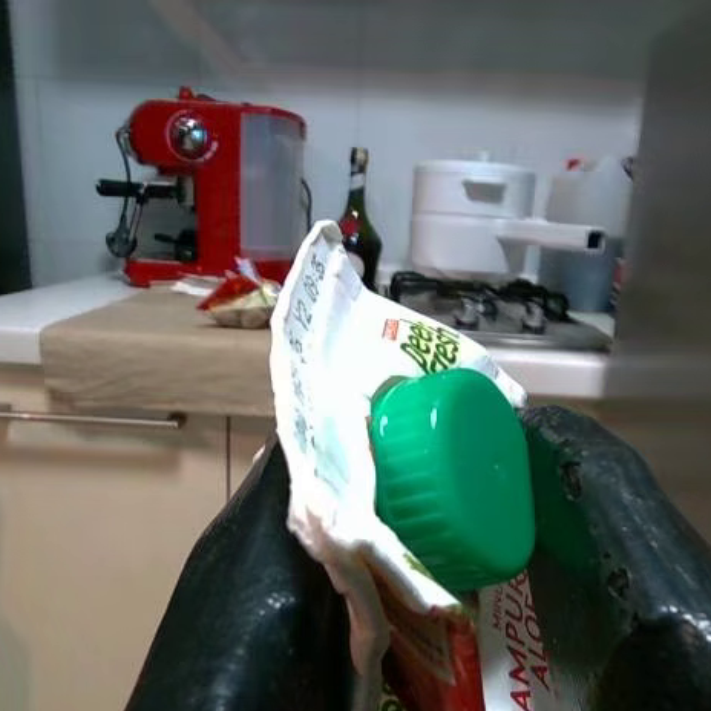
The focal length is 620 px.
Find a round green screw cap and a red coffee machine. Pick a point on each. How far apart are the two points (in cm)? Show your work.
Round green screw cap: at (434, 491), depth ~ 7.0 cm
Red coffee machine: at (206, 184), depth ~ 89.9 cm
Gap in the image plane ~ 38.2 cm
Depth gap = 89.9 - 7.0 = 82.9 cm
Distance = sqrt(gap in the image plane**2 + depth gap**2) = sqrt(38.2**2 + 82.9**2) = 91.3 cm
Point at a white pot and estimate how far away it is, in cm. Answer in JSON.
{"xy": [478, 209], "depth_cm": 88.2}
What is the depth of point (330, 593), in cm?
6.2
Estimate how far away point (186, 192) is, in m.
0.964
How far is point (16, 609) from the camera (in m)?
0.694
